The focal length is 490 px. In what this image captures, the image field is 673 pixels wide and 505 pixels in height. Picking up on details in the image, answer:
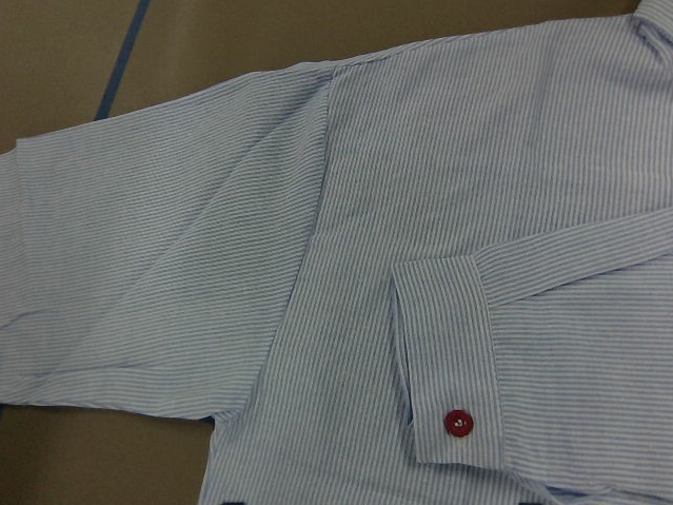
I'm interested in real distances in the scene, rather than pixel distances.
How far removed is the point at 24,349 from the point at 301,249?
19.1 cm

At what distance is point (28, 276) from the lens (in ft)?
1.06

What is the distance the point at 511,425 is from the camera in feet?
0.76

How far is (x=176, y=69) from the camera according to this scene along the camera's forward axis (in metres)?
0.34

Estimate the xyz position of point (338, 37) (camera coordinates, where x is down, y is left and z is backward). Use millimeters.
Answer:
(-141, -1, -318)

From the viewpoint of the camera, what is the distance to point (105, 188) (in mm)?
329

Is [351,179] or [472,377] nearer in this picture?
[472,377]

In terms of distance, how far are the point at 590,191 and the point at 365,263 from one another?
124mm

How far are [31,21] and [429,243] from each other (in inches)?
14.46

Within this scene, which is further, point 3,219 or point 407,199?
point 3,219

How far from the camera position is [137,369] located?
28.8 centimetres

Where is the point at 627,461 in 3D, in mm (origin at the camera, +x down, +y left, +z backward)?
(94, -132, -220)

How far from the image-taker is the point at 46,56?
374 millimetres

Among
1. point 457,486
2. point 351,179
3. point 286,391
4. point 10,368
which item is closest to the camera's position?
point 457,486

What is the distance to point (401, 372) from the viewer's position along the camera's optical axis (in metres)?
0.25

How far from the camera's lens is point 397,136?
28.9 cm

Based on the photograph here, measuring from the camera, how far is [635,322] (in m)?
0.23

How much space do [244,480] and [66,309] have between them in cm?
15.8

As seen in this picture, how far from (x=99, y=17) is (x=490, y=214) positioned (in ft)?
1.08

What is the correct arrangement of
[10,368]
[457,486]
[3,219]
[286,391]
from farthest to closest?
1. [3,219]
2. [10,368]
3. [286,391]
4. [457,486]

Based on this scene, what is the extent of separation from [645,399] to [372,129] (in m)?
0.20

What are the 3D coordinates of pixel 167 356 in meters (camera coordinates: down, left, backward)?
(0.061, 0.099, -0.287)

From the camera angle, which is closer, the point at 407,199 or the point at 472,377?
the point at 472,377
